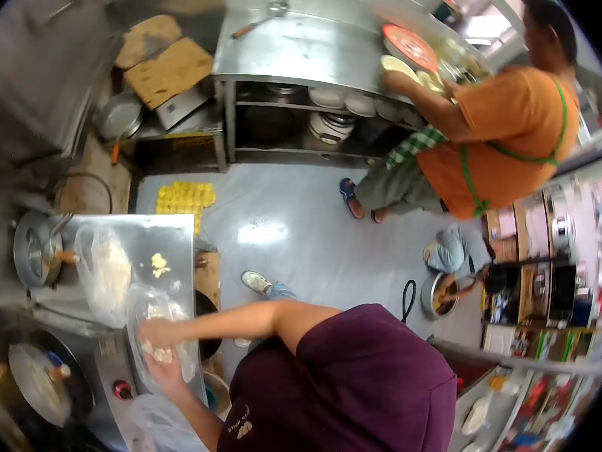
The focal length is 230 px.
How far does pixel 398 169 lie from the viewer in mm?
864

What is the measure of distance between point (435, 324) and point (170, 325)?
193.0 centimetres

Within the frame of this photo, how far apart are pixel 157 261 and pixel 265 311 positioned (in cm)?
36.5

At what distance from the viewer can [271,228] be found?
4.607ft

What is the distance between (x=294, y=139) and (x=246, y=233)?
67.3 cm

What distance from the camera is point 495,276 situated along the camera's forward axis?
1.095 meters

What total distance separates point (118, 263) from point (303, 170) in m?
1.249

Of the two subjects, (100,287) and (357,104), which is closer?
(100,287)

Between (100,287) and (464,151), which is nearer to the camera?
(100,287)

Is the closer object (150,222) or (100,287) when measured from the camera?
(100,287)

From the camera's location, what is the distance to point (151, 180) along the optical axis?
4.038ft

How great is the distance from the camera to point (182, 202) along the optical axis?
1250 millimetres

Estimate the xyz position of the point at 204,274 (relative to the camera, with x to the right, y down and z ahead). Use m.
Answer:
(-0.452, 0.232, 1.014)

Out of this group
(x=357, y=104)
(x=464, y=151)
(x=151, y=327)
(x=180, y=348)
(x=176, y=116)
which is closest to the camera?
(x=151, y=327)

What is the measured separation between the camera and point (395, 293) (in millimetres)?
1549

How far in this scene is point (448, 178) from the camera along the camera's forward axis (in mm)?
723

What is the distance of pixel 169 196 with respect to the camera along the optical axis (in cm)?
124.3

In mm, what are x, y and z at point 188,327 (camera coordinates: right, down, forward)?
(-201, 185, 354)

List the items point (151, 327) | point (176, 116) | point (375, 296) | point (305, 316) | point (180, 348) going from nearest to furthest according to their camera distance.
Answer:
point (305, 316) < point (151, 327) < point (180, 348) < point (176, 116) < point (375, 296)

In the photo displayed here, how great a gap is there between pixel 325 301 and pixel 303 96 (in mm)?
1179

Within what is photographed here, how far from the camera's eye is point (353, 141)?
1.498 meters

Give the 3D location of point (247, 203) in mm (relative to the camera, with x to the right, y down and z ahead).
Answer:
(-331, -138, 1399)

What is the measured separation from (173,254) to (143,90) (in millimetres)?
655
